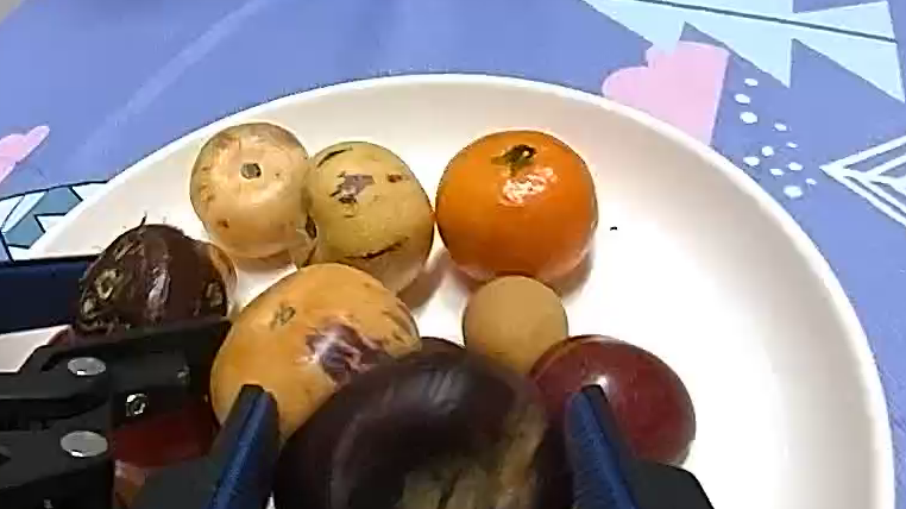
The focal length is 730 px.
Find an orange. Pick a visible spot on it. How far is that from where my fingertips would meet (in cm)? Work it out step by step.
Where the fingertips would meet: at (424, 425), depth ≈ 12.9 cm
Orange: at (518, 211), depth ≈ 18.7 cm
Ahead = object depth - fingertip depth = 18.7 - 12.9 = 5.8 cm
Right of the fingertips ≈ 2.5 cm
Down from the fingertips ≈ -4.0 cm
Distance = sqrt(ahead^2 + right^2 + down^2) = sqrt(5.8^2 + 2.5^2 + (-4.0)^2) = 7.5 cm
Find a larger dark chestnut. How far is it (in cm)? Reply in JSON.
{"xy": [426, 479], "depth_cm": 10.7}
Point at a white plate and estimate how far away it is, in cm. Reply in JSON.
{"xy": [782, 426], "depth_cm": 15.4}
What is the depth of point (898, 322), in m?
0.184
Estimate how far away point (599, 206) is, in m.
0.219
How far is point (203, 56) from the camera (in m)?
0.374
